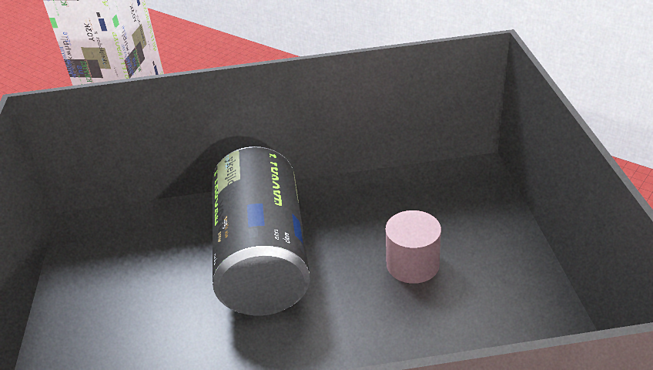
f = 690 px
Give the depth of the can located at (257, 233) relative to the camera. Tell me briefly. Around 46.1 centimeters.
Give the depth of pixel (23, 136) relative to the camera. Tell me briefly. Around 54.6 centimeters.
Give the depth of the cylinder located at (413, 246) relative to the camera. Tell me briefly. Around 48.4 centimeters.
